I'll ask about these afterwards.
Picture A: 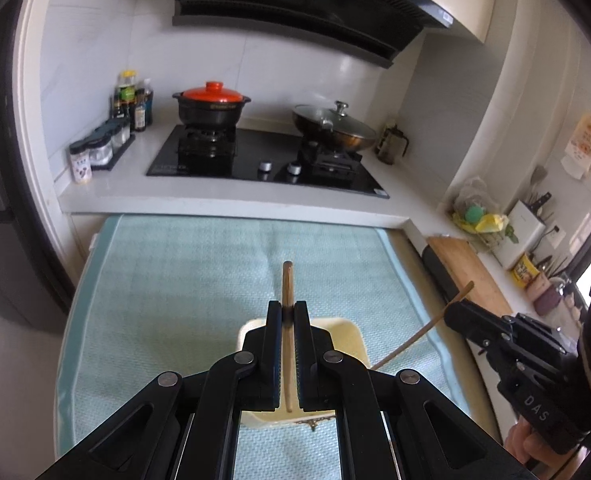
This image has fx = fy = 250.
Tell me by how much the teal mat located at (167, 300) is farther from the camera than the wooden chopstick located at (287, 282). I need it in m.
0.267 meters

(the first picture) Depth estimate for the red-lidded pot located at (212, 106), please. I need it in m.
0.608 meters

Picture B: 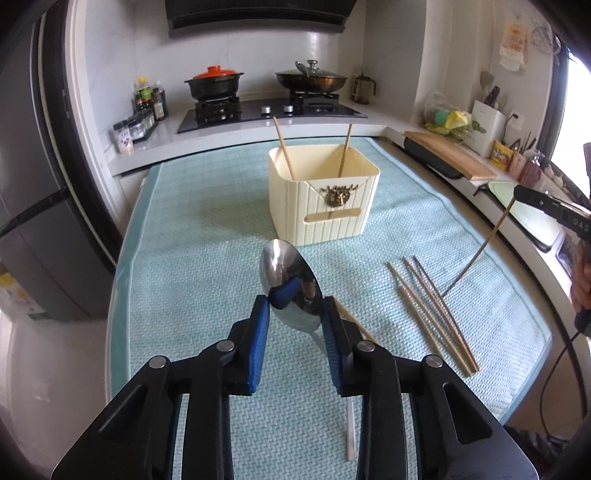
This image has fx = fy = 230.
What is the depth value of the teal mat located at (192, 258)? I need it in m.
0.356 meters

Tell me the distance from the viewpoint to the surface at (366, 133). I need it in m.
0.775 meters

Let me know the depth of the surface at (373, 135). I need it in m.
0.788 meters

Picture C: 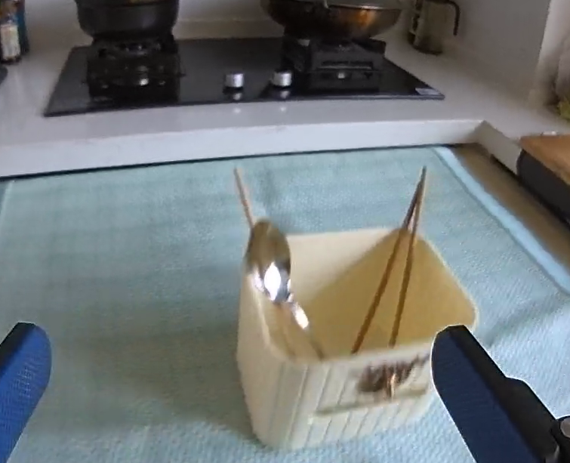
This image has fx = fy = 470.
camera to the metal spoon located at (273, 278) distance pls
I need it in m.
0.348 meters

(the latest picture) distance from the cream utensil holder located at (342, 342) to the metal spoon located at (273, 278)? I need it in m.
0.129 meters

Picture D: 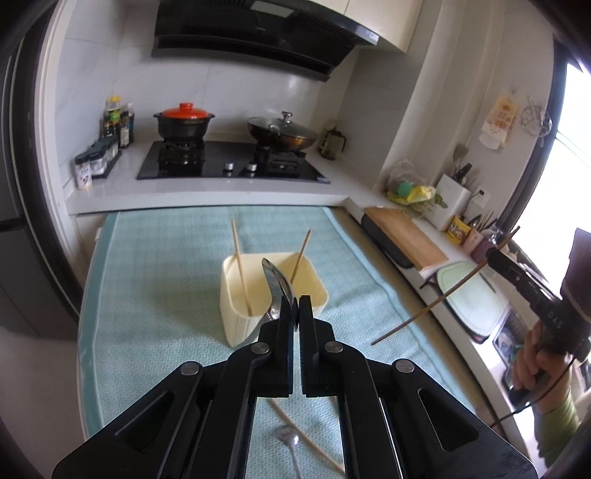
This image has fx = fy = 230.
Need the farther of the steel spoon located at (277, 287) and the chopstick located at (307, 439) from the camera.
the chopstick

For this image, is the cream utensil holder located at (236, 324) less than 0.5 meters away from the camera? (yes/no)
yes

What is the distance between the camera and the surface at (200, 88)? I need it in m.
0.852 meters

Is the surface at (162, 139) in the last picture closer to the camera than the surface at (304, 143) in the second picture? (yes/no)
no

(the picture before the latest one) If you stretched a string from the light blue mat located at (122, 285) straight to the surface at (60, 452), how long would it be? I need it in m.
0.209 meters

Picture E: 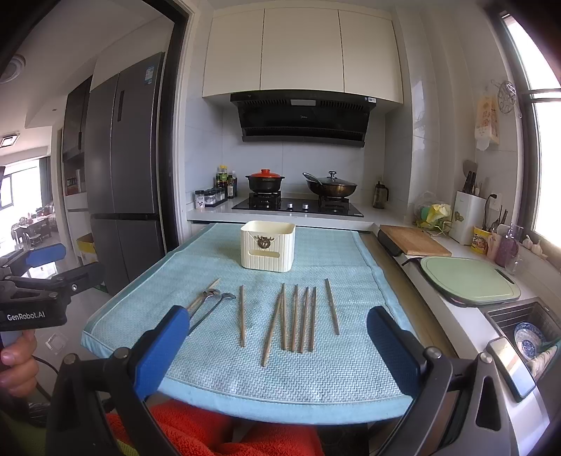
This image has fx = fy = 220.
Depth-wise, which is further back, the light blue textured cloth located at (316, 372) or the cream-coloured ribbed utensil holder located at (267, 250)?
the cream-coloured ribbed utensil holder

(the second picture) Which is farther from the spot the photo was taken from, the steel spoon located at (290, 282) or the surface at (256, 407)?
the surface at (256, 407)

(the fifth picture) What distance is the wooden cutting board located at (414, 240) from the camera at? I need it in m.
0.734 meters

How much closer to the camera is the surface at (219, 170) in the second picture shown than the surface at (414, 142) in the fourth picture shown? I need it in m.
0.373 meters

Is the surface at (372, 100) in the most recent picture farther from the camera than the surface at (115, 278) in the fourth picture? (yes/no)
yes

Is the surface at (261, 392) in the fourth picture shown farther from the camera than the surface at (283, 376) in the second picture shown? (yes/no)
no

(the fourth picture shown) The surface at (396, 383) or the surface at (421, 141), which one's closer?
the surface at (396, 383)

